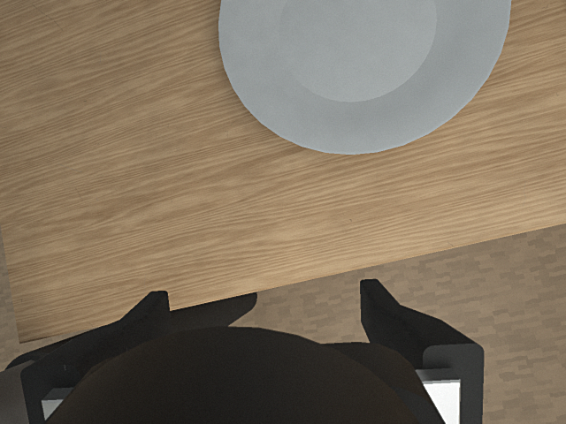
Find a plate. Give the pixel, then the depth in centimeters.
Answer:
(359, 65), 34.0 centimeters

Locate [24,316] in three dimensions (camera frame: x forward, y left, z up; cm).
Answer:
(39.6, 26.3, -10.7)

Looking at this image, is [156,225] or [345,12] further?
[156,225]

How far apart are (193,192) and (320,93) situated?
14.8cm

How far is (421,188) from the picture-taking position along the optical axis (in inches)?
12.92

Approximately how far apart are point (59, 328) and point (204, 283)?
16.0 centimetres

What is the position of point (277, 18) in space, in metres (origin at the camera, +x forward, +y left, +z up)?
(0.357, 0.005, 0.178)

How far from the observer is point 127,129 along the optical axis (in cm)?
38.6

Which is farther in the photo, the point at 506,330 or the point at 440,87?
the point at 506,330

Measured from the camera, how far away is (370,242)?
33.4cm

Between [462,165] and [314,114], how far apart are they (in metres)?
0.131

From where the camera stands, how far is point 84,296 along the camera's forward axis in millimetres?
384

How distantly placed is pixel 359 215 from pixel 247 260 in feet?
0.355

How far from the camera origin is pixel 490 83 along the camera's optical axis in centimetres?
32.2

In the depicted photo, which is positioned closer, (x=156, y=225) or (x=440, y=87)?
(x=440, y=87)

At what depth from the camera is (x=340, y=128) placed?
0.330 m

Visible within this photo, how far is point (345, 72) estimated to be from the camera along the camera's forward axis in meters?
0.342

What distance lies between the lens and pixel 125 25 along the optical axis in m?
0.393
